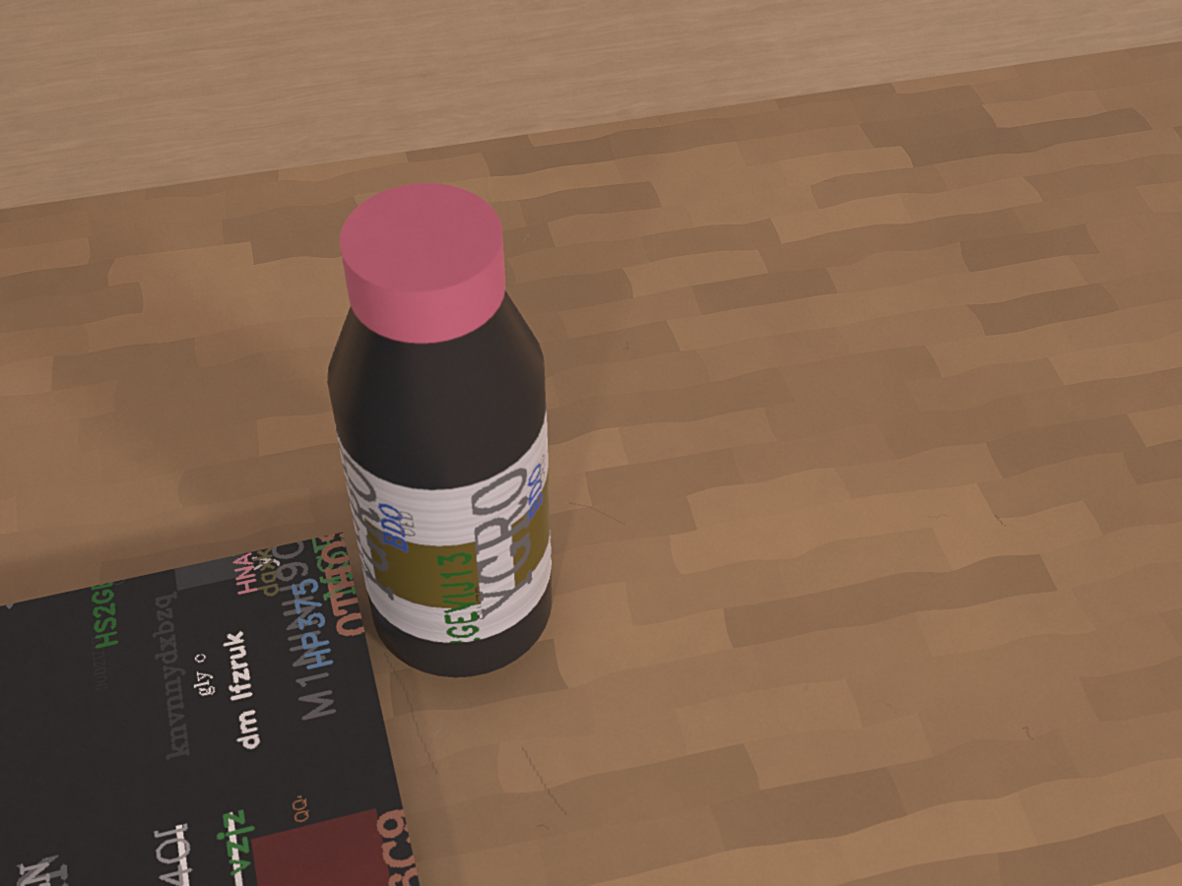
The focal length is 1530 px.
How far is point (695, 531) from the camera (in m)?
0.385
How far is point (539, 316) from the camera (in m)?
0.434
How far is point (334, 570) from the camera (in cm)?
36.4
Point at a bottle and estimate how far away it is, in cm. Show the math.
Pixel: (442, 432)
Opposite edges: (340, 448), (545, 411)
Size in the image = √((545 − 340)² + (448 − 411)²) = 208 px
Actual size ≈ 4.2 cm
Depth = focal length × actual size ÷ size in the image = 1530 × 4.2 ÷ 208 = 30.9 cm
